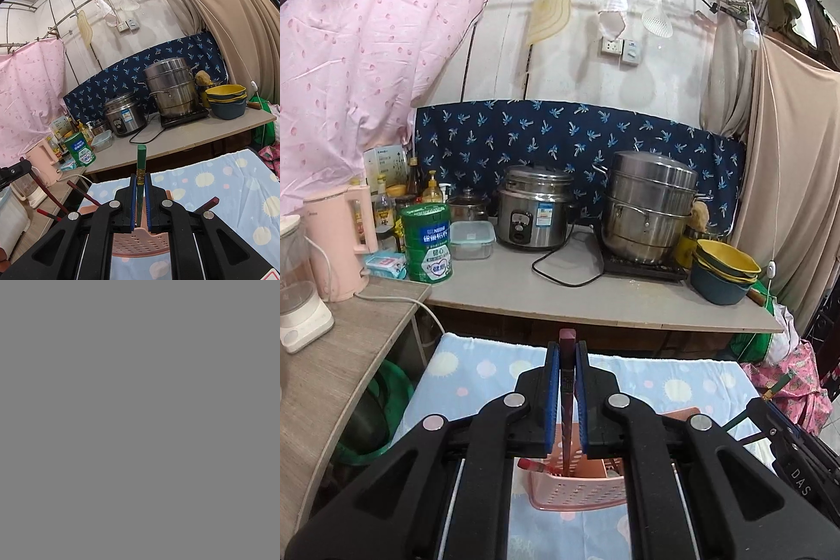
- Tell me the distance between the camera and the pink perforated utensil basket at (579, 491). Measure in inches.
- 7.9 inches
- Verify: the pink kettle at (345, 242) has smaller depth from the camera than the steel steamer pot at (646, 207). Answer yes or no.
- yes
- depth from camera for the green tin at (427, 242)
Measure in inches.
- 22.3 inches
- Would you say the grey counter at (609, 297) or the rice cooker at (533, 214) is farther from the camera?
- the rice cooker
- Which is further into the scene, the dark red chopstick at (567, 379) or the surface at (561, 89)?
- the surface at (561, 89)
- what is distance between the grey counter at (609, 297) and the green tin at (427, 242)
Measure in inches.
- 18.8 inches
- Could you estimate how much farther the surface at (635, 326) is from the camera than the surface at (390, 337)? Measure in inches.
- 7.7 inches
